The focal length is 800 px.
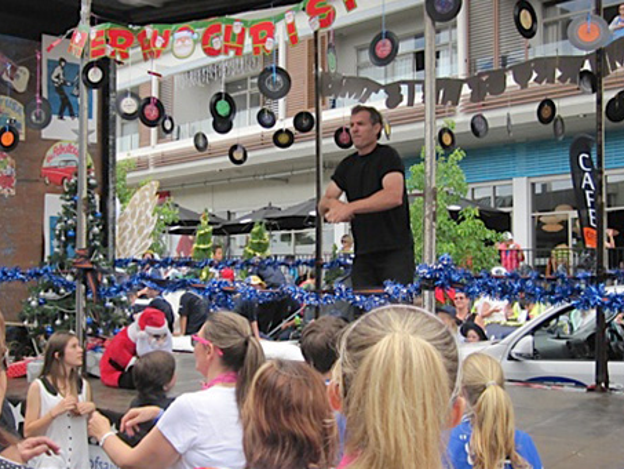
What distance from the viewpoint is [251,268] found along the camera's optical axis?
9.78m

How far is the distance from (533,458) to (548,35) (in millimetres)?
18130

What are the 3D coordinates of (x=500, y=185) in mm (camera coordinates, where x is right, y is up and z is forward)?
(4962, 1285, 21003)

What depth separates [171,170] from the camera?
1111 inches

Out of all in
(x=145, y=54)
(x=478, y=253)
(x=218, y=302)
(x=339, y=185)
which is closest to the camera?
(x=339, y=185)

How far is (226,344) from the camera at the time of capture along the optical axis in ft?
10.5

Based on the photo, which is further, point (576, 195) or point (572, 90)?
point (572, 90)

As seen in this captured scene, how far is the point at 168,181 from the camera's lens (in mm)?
29874

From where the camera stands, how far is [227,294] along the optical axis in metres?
7.06

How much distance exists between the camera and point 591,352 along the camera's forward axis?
6994mm

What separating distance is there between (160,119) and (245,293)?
442 cm

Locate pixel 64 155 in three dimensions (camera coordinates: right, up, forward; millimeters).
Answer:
(-3329, 1063, 10743)

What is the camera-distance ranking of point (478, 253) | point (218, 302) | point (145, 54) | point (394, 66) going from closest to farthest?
point (218, 302) < point (145, 54) < point (478, 253) < point (394, 66)

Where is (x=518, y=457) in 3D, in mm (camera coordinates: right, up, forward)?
(725, -781, 2803)

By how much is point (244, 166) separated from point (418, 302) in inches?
833

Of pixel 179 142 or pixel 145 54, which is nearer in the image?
pixel 145 54

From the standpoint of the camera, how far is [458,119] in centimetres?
1943

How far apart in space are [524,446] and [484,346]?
468 cm

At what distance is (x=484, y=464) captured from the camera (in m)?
2.73

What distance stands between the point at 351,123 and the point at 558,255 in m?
12.0

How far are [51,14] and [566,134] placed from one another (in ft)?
43.2

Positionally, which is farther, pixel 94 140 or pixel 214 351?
pixel 94 140

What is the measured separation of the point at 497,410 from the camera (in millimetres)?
2750
